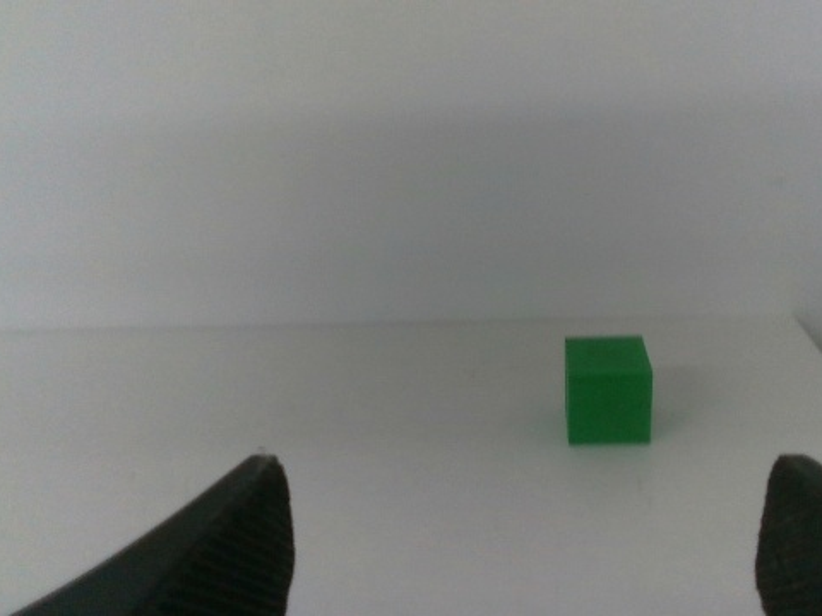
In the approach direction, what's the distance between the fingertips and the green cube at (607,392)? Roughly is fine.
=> 32 centimetres
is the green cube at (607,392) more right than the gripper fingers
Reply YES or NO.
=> YES
